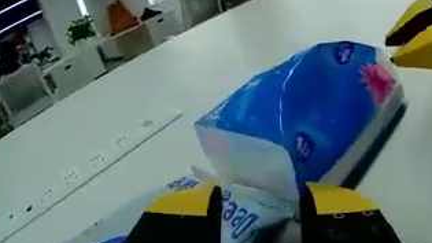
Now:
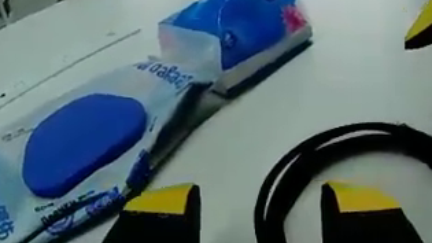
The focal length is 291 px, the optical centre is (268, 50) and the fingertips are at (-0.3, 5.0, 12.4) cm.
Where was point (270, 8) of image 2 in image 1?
[347, 75]
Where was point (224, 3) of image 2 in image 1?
[285, 82]
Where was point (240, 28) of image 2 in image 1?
[314, 122]
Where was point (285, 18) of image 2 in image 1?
[369, 83]
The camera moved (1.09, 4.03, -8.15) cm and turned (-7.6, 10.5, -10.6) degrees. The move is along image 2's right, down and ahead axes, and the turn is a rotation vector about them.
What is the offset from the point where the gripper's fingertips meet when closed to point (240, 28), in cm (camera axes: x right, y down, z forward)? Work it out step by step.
In image 1: (314, 122)
Lens distortion: small
Without the rotation = (314, 122) rotated by (7.6, -10.5, 10.6) degrees = (250, 84)
Parallax in y = 84 − 28 = 56 px
Pixels from centre = 84 − 50 = 34 px
Depth = (focal length × move down − pixels from centre × move ahead) / parallax = (291 × 4.03 − 34 × (-8.15)) / 56 = (1172.73 − (-277.1)) / 56 = 1449.83 / 56 = 25.9 cm
Right of the camera = (x − centre x) × depth / focal length = (240 − 268) × 25.9 / 291 = -2.5 cm
Down from the camera = (y − centre y) × depth / focal length = (28 − 50) × 25.9 / 291 = -2.0 cm
Offset = (right, down, depth) − fingertips = (-2.5, -2.0, 25.9) − (-0.3, 5.0, 12.4) = (-2.2, -7.0, 13.5) cm
Between the fingers? no
